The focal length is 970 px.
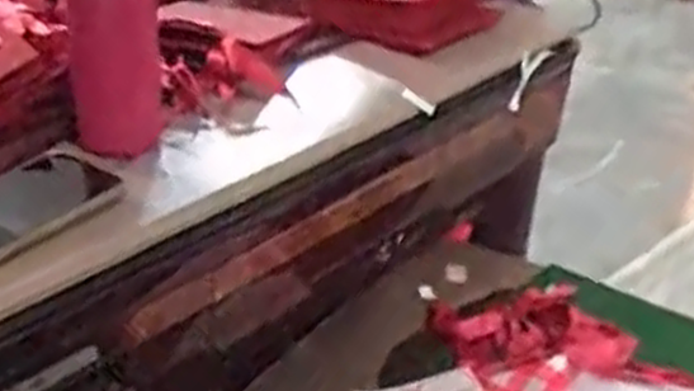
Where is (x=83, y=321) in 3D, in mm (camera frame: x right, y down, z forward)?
(-171, 82, 611)

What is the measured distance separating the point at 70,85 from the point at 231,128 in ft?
0.43

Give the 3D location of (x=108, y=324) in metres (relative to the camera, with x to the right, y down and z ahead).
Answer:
(-0.159, 0.085, 0.628)

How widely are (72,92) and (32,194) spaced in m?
0.08

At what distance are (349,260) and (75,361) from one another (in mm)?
295

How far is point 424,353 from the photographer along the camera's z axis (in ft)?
2.95

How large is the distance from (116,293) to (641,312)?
56.1 cm

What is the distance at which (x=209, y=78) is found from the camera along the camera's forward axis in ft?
2.60

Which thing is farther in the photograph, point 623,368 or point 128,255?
point 623,368

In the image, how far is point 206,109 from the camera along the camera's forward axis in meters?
0.79

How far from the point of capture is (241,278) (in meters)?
0.72

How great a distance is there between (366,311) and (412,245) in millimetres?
85

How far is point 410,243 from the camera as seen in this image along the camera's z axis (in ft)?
3.15

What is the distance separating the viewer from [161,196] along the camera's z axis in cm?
66.1

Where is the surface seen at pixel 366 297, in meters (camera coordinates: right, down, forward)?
(0.018, 0.105, 0.988)

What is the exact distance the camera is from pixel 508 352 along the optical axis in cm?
91.6

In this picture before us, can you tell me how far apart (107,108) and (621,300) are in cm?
54.8

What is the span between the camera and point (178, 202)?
0.67m

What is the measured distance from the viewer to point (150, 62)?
2.365ft
